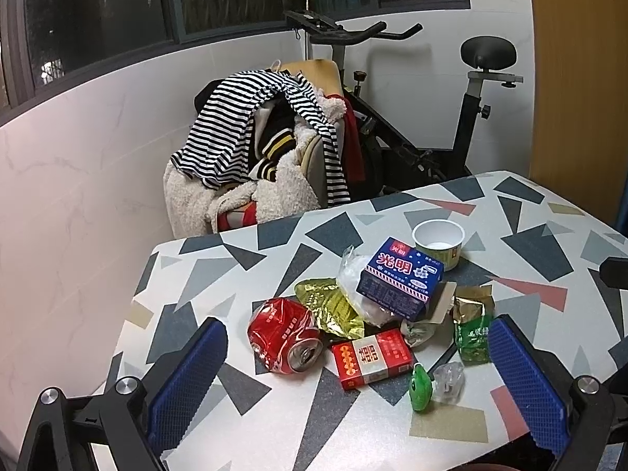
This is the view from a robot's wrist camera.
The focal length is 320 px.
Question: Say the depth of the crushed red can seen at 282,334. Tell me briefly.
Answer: Estimated at 37.5 centimetres.

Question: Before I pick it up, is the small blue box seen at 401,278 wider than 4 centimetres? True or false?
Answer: true

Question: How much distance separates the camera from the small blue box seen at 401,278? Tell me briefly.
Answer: Roughly 37.4 centimetres from the viewpoint.

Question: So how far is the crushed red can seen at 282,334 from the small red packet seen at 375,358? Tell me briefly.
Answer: Looks like 11.7 centimetres.

